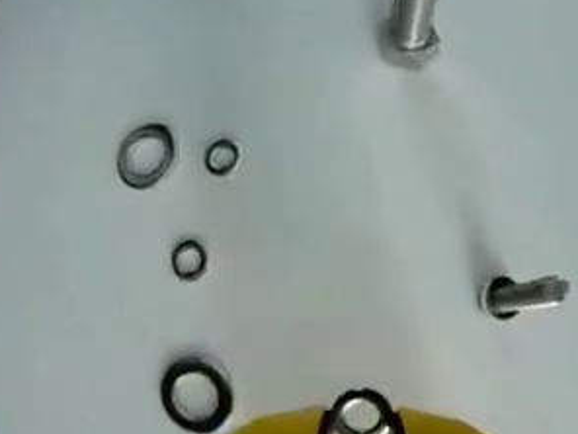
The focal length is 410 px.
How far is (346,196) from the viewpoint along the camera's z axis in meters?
0.183

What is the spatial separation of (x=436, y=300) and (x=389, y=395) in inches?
1.79

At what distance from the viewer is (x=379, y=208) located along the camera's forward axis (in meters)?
0.179

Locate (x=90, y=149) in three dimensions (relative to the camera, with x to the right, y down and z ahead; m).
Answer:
(-0.111, -0.038, 0.212)

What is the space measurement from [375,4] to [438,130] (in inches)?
3.38

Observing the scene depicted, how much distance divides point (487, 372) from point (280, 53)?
185mm

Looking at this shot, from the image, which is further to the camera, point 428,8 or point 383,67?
point 383,67

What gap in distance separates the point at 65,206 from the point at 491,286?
0.713ft

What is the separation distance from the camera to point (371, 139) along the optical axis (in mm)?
188

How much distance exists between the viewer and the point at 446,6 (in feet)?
0.668

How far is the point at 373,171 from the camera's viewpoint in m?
0.184

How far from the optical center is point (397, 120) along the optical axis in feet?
0.619

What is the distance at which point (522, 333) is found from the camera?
0.155m

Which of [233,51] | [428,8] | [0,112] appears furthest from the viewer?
[0,112]

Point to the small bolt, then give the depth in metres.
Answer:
(526,294), 0.126 metres

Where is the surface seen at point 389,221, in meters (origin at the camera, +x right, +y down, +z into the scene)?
(0.044, 0.002, 0.177)

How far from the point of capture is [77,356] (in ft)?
0.601

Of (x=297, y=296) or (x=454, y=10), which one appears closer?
(x=297, y=296)
